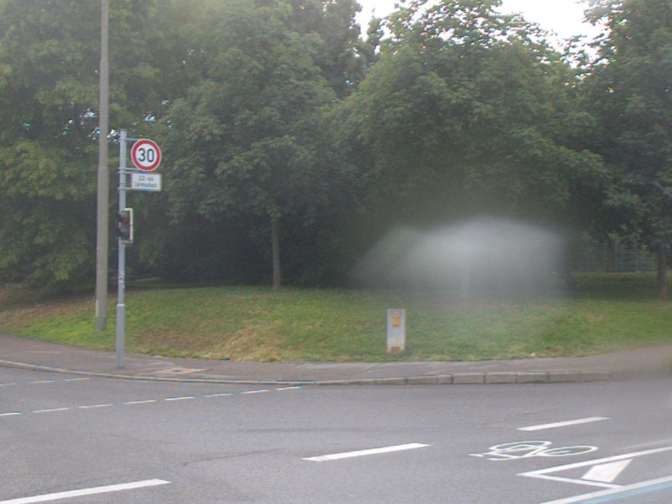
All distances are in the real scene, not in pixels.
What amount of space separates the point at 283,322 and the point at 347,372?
5213mm

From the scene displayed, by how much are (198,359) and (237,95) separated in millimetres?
9615

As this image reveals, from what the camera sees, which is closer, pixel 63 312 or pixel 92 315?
pixel 92 315

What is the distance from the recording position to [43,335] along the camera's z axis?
31.1m

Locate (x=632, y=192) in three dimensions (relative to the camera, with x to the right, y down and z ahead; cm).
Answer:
(747, -144, 2762)

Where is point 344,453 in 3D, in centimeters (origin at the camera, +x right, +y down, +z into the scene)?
(8, 182, 1037)

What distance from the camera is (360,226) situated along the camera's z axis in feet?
126

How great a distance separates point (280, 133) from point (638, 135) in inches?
368

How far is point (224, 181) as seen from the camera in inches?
1139

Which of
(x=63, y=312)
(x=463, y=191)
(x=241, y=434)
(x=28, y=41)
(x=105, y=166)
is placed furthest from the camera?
(x=28, y=41)

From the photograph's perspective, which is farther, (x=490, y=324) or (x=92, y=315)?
(x=92, y=315)

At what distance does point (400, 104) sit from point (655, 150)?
6738 millimetres

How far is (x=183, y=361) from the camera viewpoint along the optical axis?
22.6 m

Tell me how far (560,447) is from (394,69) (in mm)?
16659

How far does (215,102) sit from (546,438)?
20.9 metres

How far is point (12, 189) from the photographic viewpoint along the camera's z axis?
3398cm

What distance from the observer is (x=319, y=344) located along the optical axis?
2267 centimetres

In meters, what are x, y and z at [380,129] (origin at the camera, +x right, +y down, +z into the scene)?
(1.16, -3.02, 28.68)

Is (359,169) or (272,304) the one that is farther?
(359,169)

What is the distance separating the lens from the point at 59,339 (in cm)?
2967

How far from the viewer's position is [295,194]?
30.3 m

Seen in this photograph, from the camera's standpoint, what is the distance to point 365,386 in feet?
59.0

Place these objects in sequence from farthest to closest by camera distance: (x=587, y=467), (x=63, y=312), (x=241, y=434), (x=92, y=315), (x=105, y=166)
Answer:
(x=63, y=312) > (x=92, y=315) > (x=105, y=166) > (x=241, y=434) > (x=587, y=467)
